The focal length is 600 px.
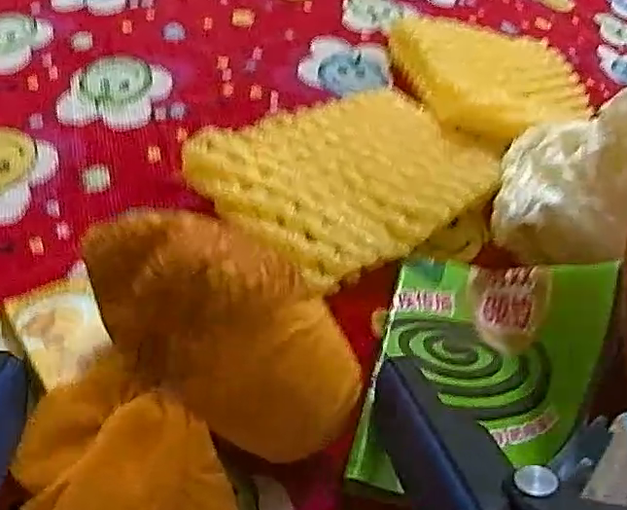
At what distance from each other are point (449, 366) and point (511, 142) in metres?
0.083

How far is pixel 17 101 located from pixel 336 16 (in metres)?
0.138

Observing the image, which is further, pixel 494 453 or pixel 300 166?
pixel 300 166

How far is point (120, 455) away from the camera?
0.098 meters

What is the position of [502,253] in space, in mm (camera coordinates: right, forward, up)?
(57, 174, 0)

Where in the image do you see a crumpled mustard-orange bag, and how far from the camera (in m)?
(211, 342), 0.100 m

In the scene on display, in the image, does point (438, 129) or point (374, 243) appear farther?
point (438, 129)

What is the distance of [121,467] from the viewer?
0.321 feet

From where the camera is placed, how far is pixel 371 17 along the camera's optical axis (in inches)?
9.76

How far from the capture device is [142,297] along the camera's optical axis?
98mm

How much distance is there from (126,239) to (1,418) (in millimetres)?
40

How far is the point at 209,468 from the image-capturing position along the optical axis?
0.106 meters

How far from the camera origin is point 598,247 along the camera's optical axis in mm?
149

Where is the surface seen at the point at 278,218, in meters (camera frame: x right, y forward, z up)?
(-0.009, 0.149, 0.009)

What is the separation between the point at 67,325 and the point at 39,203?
0.059m

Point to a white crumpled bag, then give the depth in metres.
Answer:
(590,186), 0.147 metres

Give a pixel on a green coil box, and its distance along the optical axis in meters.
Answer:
(493, 371), 0.139 meters

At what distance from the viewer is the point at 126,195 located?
165mm

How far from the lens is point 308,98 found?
205 mm

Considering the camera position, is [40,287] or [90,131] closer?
[40,287]
